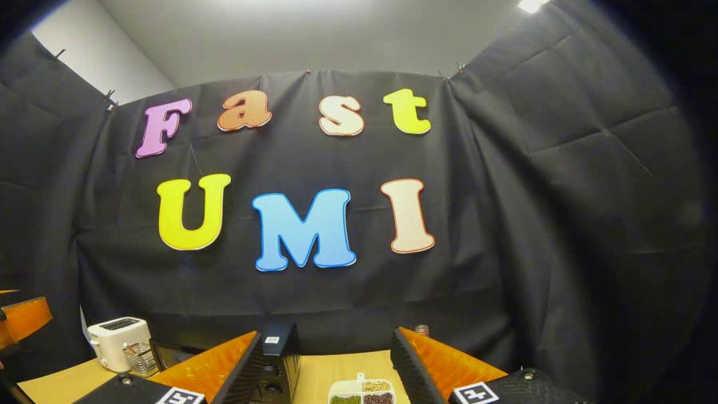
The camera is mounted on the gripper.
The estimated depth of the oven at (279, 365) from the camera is 15.3 in.
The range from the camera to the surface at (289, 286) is 30.7 in.
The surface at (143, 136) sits 32.4 in from the camera.
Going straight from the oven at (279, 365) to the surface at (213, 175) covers 30.9 in.
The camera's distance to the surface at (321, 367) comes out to 23.3 in.
